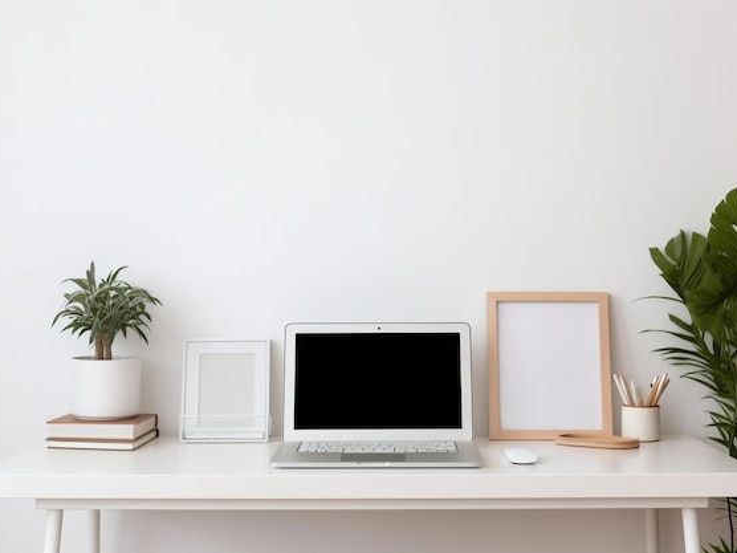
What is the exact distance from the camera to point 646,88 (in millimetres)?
2095

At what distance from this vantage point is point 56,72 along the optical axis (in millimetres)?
2125

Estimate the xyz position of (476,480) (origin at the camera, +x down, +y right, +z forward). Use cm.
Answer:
(41, 22, 159)

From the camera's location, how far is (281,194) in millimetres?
2097

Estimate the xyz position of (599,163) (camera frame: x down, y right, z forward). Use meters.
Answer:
(-0.30, 0.61, 2.09)

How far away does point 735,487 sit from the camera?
1.59m

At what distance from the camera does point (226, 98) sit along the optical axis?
2.11 meters

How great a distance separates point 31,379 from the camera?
2.09 meters

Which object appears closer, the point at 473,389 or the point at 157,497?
the point at 157,497

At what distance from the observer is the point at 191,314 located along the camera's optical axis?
2.10 metres

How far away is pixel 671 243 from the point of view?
2018 mm

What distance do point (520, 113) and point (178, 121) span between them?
35.7 inches

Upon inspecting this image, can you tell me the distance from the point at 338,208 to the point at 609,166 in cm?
72

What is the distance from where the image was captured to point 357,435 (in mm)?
1884

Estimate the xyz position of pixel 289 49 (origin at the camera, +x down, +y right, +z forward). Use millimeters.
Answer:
(-601, -209, 2110)

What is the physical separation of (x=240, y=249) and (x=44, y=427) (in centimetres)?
69

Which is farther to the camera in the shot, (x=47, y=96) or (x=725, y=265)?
(x=47, y=96)

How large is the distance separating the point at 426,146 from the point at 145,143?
2.44 ft

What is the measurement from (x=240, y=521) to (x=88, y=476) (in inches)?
22.2

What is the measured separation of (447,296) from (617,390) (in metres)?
0.50
